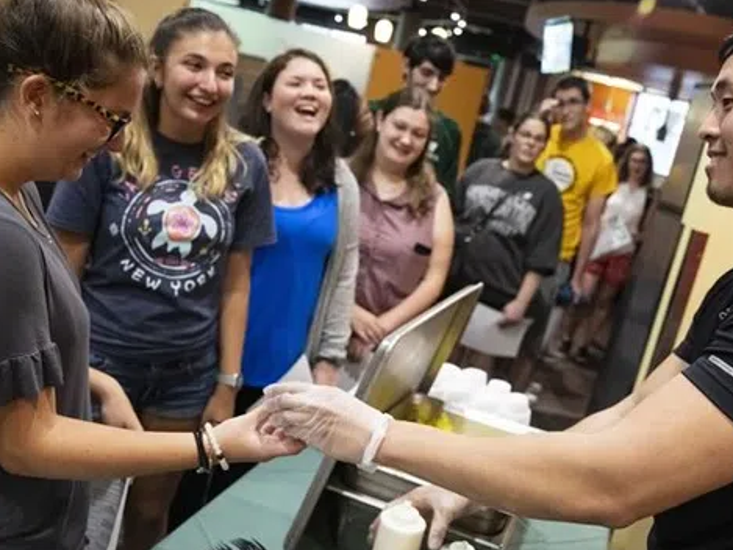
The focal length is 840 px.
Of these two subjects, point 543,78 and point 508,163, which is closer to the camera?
point 508,163

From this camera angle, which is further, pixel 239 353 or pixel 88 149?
pixel 239 353

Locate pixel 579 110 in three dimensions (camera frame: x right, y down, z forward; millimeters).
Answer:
(1253, -970, 4895)

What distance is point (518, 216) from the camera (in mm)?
3720

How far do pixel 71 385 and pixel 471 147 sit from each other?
8196 mm

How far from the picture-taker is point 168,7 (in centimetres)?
553

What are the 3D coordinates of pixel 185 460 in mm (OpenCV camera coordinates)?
(-271, 279, 1274)

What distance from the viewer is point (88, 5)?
3.73 feet

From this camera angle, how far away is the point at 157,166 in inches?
76.0

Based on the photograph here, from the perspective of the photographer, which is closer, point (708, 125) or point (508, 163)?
point (708, 125)

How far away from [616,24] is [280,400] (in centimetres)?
973

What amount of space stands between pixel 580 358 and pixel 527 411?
4809 millimetres

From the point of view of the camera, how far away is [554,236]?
3796 millimetres

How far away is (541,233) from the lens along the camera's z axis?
3.78m

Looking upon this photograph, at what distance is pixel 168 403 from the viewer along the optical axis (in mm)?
2097

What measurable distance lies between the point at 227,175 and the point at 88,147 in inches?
32.0

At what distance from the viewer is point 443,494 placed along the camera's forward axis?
1.40m

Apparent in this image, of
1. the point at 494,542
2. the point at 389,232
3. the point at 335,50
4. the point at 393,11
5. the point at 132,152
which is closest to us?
the point at 494,542

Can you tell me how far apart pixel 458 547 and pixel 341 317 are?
1326 millimetres

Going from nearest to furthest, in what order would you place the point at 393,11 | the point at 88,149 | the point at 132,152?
the point at 88,149 → the point at 132,152 → the point at 393,11

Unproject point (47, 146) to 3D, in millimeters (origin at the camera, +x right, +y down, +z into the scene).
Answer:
(-420, -170, 1143)

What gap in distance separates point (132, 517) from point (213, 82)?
112 cm

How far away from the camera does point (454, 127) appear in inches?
146
